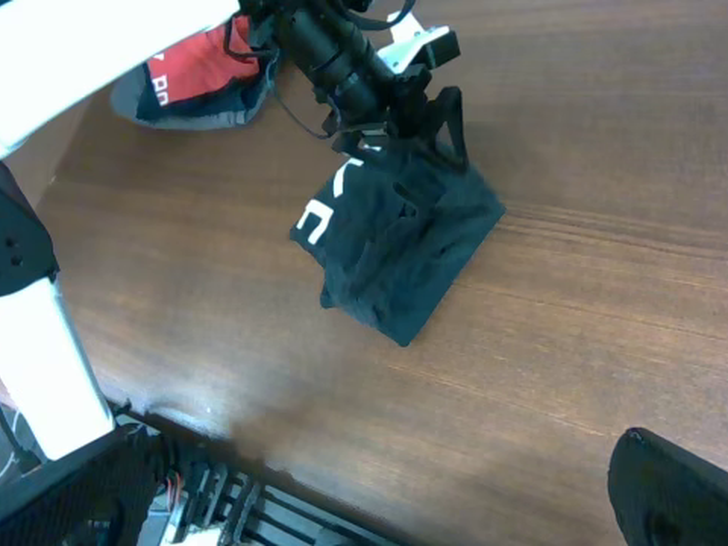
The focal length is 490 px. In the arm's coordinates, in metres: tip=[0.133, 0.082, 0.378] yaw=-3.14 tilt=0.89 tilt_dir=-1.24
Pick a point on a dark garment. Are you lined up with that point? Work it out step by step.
Dark garment: pixel (419, 211)
Where the gripper would land if lowered vertically: (550, 473)
Gap right in the picture ~ -0.096 m
Gap up in the picture ~ 0.248 m
Picture right, in the arm's axes = (cos(yaw), sin(yaw)) = (cos(-3.14), sin(-3.14)) = (-1.000, -0.002)
Picture up, in the arm's axes = (-sin(yaw), cos(yaw)) = (0.002, -1.000)
Move = gap right * picture right + gap up * picture up = -0.096 * (-1.000, -0.002) + 0.248 * (0.002, -1.000) = (0.096, -0.248) m
Target = tip + move = (0.133, 0.082) + (0.096, -0.248) = (0.229, -0.166) m
Length of the move = sqrt(0.096**2 + (-0.248)**2) = 0.266 m
Lined up (within 0.02 m)? 0.266 >= 0.02, so no
